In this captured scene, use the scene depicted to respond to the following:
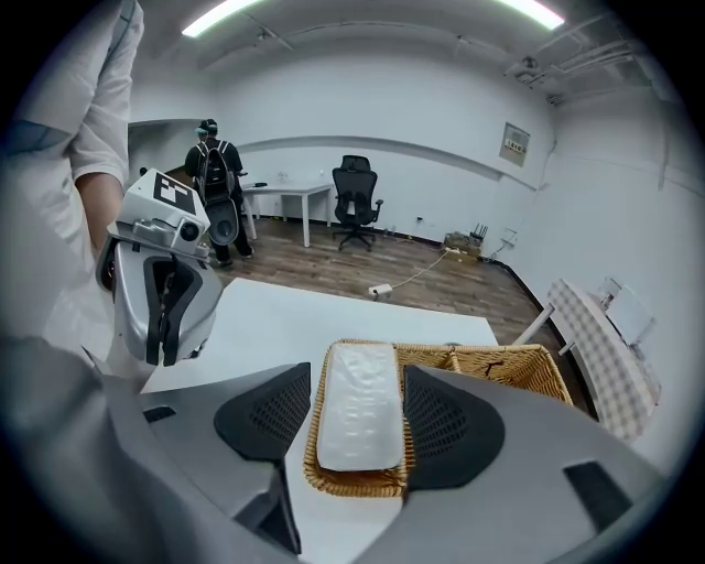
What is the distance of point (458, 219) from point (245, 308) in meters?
2.89

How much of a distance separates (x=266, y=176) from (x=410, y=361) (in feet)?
10.93

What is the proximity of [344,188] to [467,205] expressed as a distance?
184.7cm

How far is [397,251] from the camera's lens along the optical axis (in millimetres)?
2257

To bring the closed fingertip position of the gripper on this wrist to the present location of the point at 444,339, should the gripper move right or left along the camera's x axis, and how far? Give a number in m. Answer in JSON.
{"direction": "right", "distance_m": 0.169}

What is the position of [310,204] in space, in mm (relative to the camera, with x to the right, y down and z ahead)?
(-728, -1356, 2624)

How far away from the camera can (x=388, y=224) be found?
2573 mm

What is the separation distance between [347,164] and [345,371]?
1.93 meters

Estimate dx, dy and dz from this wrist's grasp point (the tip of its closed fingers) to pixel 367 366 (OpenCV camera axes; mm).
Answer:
(18, 9, 13)

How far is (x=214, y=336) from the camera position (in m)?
0.23

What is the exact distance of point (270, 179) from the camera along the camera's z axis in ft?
7.89

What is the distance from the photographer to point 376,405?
0.10 meters

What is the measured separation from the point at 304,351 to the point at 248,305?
159 mm

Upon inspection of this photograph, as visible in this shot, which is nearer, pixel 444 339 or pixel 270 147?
pixel 444 339

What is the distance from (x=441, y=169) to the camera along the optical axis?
1.90 m

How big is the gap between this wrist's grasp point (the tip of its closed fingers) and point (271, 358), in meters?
0.17

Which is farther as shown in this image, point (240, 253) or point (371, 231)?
point (371, 231)

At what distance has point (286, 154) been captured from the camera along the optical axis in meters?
2.15

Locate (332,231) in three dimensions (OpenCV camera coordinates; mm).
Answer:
(-336, -841, 2594)

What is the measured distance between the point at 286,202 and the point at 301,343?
3.09 metres

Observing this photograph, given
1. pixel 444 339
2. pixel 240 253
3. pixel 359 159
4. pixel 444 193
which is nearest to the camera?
pixel 444 339

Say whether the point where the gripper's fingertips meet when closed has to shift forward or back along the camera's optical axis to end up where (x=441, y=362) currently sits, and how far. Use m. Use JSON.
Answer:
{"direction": "forward", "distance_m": 0.058}

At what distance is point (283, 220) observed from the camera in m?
2.87

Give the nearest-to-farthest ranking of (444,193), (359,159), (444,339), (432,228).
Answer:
1. (444,339)
2. (359,159)
3. (444,193)
4. (432,228)

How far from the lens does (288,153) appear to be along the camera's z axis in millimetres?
2135

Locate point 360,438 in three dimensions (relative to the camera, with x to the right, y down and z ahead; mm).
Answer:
(5, 96, 82)

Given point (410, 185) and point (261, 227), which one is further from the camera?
point (261, 227)
